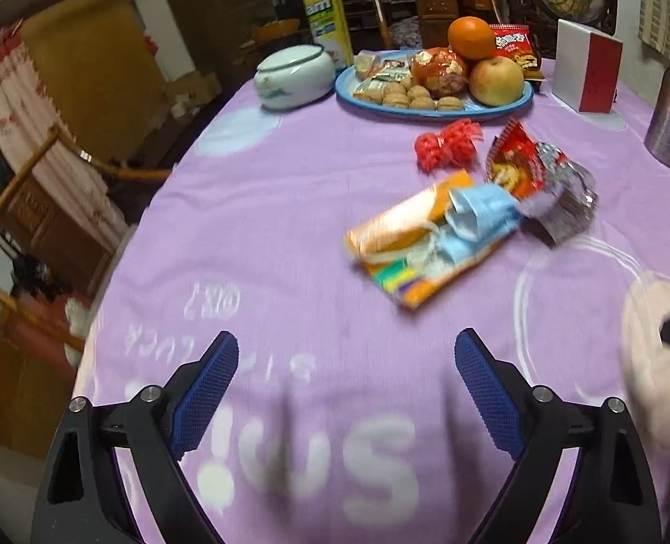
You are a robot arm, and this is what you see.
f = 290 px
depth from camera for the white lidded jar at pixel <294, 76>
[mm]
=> 363 millimetres.
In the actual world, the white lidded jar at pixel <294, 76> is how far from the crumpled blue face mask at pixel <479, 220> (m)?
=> I'd say 0.359 metres.
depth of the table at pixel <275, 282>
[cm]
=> It's roughly 22.8 centimetres from the lens.
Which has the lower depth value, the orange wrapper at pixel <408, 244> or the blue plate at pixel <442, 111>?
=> The orange wrapper, it seems.
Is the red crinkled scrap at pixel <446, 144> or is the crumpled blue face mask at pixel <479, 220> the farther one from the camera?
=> The more distant is the red crinkled scrap.
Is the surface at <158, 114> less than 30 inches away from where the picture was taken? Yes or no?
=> no
